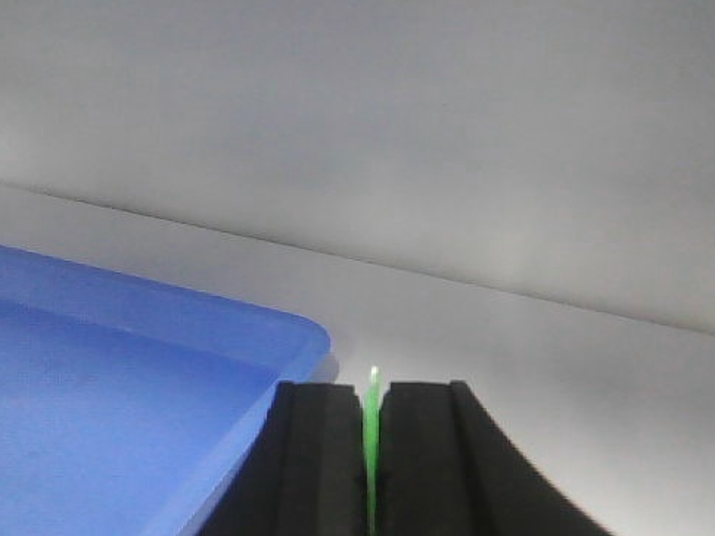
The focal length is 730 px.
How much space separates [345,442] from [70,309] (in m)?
0.444

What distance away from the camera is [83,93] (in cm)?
68.3

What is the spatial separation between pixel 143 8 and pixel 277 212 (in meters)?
0.210

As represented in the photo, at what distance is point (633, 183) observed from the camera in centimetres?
53.9

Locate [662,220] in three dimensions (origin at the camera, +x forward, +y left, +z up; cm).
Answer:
(54.1, -22.6, 3.6)

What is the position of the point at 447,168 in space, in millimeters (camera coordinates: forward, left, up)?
(586, -72, 80)

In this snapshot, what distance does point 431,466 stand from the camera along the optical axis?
0.094 meters

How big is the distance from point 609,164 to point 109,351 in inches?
14.69

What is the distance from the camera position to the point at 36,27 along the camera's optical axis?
67.5 centimetres

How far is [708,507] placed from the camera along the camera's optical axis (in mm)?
373

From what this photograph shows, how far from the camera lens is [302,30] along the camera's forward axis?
58.9 centimetres

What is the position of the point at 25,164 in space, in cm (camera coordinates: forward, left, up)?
(73.5, 33.0, 10.4)

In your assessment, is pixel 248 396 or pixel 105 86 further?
pixel 105 86

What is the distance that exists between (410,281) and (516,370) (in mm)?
146

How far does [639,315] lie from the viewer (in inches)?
22.55

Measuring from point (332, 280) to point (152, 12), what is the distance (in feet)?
0.923

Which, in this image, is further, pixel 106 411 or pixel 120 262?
pixel 120 262

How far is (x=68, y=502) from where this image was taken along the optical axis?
1.100 feet

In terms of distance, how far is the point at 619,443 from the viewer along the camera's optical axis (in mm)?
417

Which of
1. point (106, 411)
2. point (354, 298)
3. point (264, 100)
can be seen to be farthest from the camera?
point (264, 100)

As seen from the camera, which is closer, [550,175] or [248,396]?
[248,396]

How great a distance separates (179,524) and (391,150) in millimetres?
378

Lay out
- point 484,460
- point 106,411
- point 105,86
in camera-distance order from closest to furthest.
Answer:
1. point 484,460
2. point 106,411
3. point 105,86
